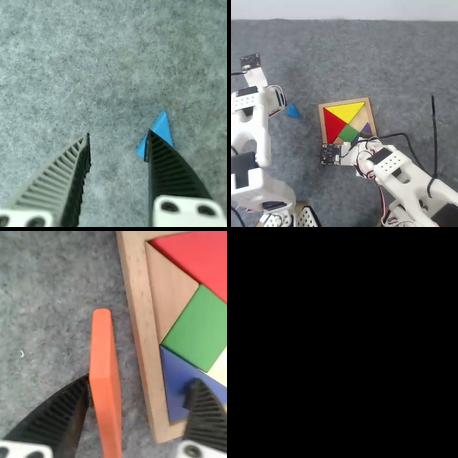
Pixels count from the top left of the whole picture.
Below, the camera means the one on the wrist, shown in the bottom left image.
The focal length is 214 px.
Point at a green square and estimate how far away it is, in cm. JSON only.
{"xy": [203, 328], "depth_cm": 11.8}
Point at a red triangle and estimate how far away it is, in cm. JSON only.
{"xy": [210, 264], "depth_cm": 10.8}
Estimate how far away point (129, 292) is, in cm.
10.6
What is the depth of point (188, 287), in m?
0.111
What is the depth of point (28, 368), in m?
0.107
